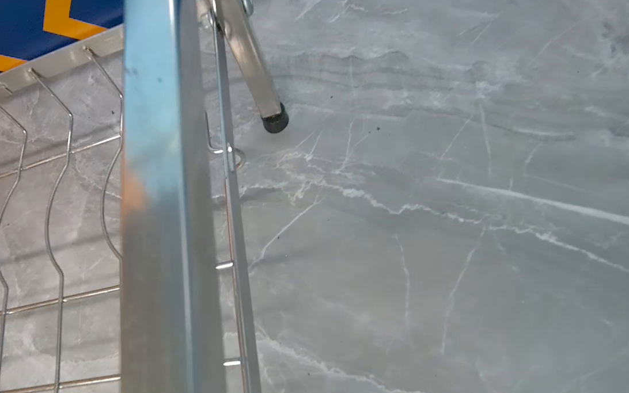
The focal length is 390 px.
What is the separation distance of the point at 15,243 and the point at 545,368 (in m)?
0.318

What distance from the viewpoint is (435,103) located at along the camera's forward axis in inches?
9.27

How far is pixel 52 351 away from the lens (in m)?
0.209

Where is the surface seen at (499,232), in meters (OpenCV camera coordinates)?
(0.086, 0.017, 0.205)

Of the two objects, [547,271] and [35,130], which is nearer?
[547,271]

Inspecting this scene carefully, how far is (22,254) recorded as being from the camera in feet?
0.781

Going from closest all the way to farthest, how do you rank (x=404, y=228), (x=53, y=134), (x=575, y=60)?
(x=404, y=228), (x=575, y=60), (x=53, y=134)

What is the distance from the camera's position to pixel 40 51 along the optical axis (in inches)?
13.12

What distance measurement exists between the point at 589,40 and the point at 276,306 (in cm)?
20.9

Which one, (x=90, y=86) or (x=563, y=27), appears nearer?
(x=563, y=27)

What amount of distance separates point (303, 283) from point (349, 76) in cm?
12.4

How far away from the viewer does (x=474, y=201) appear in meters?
0.212

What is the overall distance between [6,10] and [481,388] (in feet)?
1.361

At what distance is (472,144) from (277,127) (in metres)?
0.107

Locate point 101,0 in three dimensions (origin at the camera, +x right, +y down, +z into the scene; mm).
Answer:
(-183, -157, 314)

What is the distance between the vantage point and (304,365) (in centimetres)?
19.1

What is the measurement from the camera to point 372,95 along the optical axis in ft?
0.798

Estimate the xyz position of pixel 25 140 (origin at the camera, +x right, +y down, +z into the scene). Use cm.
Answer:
(-23.1, -4.3, 27.6)

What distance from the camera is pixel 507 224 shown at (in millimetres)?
206

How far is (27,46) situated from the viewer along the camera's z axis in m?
0.325

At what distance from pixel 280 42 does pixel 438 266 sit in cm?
16.8

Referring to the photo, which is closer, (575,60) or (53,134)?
(575,60)

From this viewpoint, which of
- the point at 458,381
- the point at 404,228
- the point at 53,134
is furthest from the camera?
the point at 53,134
